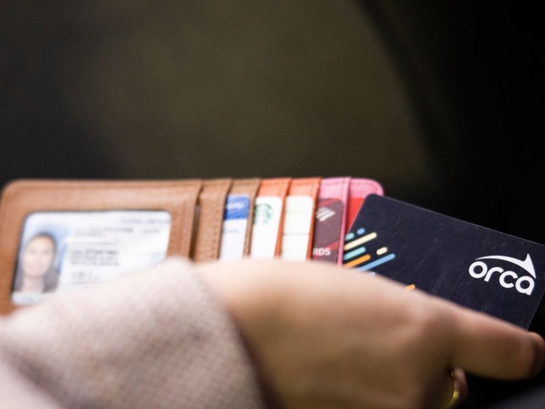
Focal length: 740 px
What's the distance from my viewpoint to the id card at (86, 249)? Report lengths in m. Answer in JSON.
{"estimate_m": 0.339}
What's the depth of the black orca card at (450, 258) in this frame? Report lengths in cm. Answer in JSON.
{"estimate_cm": 27.6}
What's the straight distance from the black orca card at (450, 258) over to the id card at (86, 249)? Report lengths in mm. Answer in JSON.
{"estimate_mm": 162}
